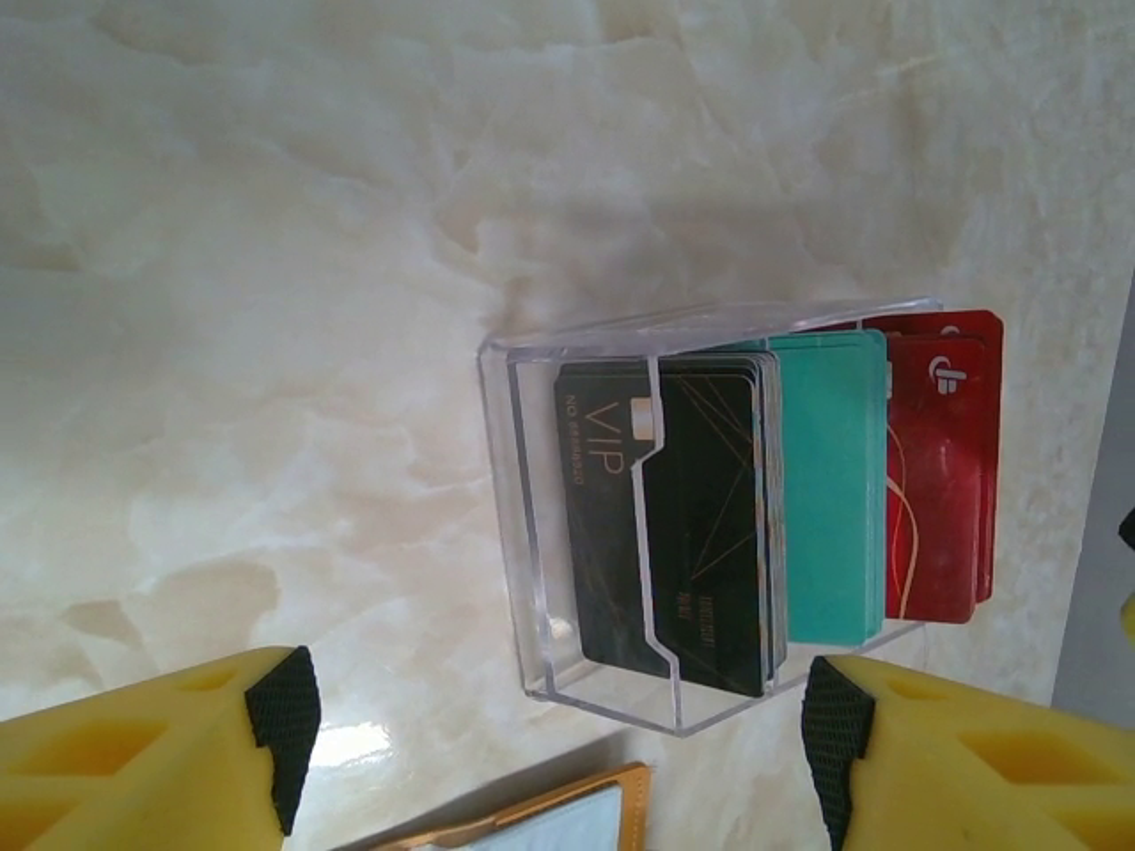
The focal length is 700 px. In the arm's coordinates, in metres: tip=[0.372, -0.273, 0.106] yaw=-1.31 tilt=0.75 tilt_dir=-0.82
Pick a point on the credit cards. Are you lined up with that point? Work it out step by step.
Credit cards: pixel (745, 515)
Spot straight below the gripper: (316, 538)
Offset right in the picture: about 0.082 m
Offset up in the picture: about 0.005 m
Picture right, in the arm's axes = (cos(yaw), sin(yaw)) = (cos(-1.31), sin(-1.31)) = (0.258, -0.966)
Picture up, in the arm's axes = (-sin(yaw), cos(yaw)) = (0.966, 0.258)
Move = offset right * picture right + offset up * picture up = 0.082 * (0.258, -0.966) + 0.005 * (0.966, 0.258) = (0.026, -0.078) m
Goal = tip + move = (0.372, -0.273) + (0.026, -0.078) = (0.398, -0.351) m
Distance to move = sqrt(0.026^2 + (-0.078)^2) = 0.082 m
Lined up (within 0.02 m)? 0.082 >= 0.02, so no
